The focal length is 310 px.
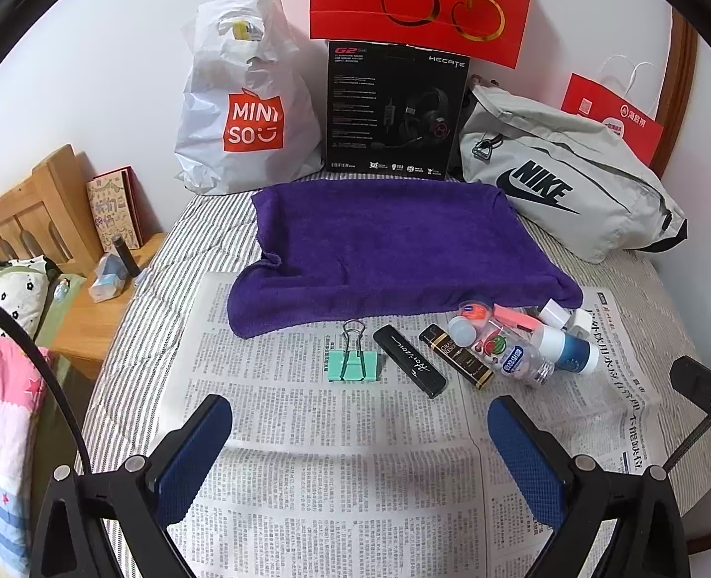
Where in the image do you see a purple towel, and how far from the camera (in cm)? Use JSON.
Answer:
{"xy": [396, 248], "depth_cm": 36.5}

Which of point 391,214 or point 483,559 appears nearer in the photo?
point 483,559

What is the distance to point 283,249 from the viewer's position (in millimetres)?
348

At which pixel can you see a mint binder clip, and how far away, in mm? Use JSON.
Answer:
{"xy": [353, 361], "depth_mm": 253}

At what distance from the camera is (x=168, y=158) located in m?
0.549

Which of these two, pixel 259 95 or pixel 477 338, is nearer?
pixel 477 338

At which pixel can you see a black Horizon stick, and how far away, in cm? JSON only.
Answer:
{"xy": [409, 361], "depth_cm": 25.7}

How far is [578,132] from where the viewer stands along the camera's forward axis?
1.125 ft

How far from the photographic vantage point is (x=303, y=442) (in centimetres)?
21.2

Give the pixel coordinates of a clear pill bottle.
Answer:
(518, 361)

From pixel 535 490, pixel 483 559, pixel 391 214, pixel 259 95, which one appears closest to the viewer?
pixel 535 490

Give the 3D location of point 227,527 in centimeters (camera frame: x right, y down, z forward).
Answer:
(-9.5, 17.0, 15.7)

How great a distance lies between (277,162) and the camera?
16.51 inches

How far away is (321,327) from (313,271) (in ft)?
0.229

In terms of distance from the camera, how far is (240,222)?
40.4 cm

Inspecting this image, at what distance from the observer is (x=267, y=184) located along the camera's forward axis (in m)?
0.453

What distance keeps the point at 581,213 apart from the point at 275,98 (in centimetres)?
45.2

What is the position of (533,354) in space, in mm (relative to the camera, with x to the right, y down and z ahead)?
(159, 56, 235)

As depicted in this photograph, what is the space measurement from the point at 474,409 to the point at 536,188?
1.154 ft

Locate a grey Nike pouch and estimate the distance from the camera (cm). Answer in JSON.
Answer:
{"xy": [560, 188], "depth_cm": 36.4}

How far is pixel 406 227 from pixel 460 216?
0.310 ft

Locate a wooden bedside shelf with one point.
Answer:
(88,306)

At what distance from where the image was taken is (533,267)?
13.18 inches
